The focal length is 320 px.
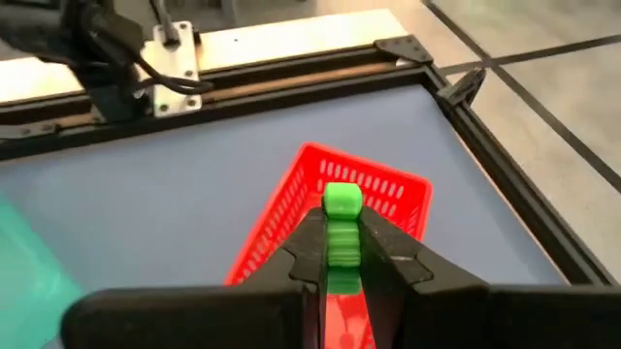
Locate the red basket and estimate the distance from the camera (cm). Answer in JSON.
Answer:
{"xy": [374, 194], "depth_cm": 27.9}

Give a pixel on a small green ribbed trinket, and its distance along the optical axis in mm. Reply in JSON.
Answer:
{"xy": [341, 225], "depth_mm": 97}

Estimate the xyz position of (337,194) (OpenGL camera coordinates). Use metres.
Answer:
(0.009, -0.006, -0.100)

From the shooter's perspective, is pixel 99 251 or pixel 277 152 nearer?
pixel 99 251

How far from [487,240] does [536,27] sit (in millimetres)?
2294

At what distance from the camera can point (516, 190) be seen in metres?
0.302

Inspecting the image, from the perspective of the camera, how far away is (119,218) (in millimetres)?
294

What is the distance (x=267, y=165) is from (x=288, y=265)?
0.893 ft

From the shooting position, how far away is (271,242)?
0.249 metres

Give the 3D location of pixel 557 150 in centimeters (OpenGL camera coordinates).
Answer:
(107.7, 10.3, -134.5)

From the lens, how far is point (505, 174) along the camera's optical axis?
312 millimetres

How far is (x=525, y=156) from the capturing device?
1323mm

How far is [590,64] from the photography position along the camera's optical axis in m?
1.717

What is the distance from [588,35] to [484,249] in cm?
240.7

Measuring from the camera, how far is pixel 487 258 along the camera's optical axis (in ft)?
0.907

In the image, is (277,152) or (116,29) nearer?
(116,29)

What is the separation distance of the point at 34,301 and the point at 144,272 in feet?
0.242

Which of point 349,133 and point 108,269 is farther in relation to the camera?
point 349,133

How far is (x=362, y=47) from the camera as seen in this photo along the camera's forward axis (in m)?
0.437
